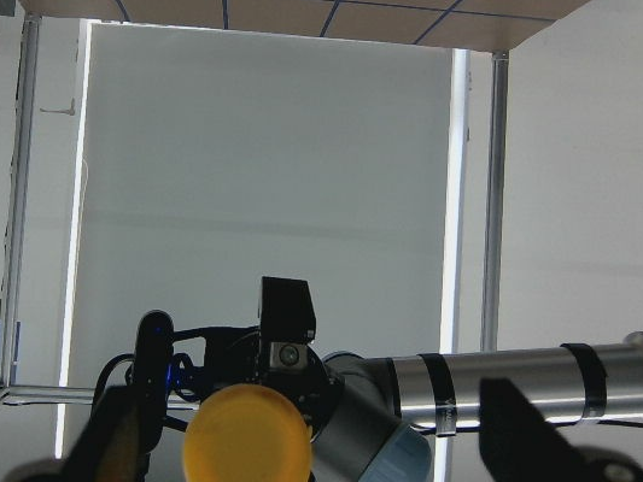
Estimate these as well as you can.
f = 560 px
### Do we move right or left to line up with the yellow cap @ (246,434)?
left

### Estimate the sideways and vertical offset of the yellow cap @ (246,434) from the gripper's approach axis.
0.7 inches left / 1.0 inches down

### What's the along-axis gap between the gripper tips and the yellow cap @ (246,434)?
approximately 0.9 inches

